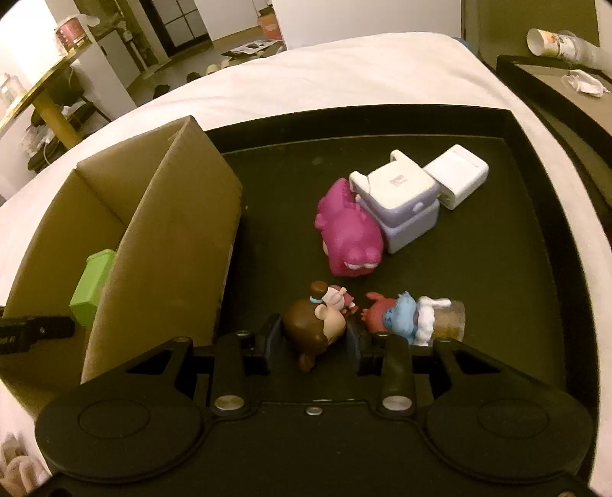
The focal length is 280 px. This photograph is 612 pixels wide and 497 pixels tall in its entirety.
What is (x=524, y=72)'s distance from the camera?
10.19 inches

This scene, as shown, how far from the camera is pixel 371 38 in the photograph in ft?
1.28

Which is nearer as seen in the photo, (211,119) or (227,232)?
(227,232)

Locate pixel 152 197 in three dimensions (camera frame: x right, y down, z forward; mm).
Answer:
(-81, -28, 126)

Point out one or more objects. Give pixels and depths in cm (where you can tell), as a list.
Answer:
- cardboard box (172,237): 13.6 cm
- dark side table (565,88)
- black tray (497,306): 15.5 cm
- magenta toy (352,237): 16.7 cm
- white block (457,174): 18.9 cm
- paper cup (542,38)

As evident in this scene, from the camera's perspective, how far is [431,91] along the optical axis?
27.4 cm

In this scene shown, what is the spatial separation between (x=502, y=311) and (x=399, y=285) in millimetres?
73

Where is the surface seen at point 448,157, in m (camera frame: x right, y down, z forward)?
(0.107, -0.075, 0.198)

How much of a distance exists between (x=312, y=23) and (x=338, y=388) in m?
1.48

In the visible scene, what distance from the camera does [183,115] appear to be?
1.280 feet

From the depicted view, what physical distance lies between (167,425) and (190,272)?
11.2cm

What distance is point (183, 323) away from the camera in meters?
0.14

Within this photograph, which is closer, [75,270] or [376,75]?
[75,270]

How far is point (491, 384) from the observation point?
0.06 metres

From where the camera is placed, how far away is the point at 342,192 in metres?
0.18

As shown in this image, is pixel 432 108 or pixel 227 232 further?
pixel 432 108

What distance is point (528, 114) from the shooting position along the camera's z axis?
0.21 metres

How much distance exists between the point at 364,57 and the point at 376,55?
1.9 cm
